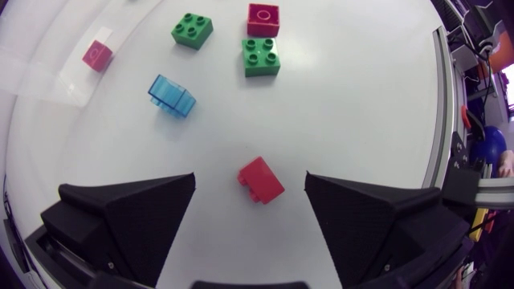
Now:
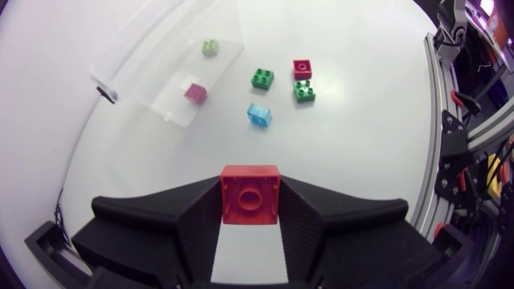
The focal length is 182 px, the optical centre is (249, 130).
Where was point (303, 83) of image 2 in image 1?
[259, 42]
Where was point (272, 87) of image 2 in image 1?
[207, 45]
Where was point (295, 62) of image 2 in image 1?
[252, 6]
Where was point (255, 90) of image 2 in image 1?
[178, 49]
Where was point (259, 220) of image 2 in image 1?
moved
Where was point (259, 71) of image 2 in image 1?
[189, 16]
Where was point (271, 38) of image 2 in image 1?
out of view
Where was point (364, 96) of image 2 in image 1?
[358, 82]
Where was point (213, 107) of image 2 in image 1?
[117, 77]
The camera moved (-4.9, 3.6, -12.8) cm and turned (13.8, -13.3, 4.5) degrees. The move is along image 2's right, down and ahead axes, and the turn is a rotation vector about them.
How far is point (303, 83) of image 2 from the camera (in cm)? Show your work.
Match in image 1: (259, 42)
Lens distortion: too large to triangulate
Depth by eye ~ 29.2 cm
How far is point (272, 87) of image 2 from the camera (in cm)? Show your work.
Match in image 1: (207, 45)
Lens distortion: too large to triangulate
Depth by eye ~ 32.5 cm
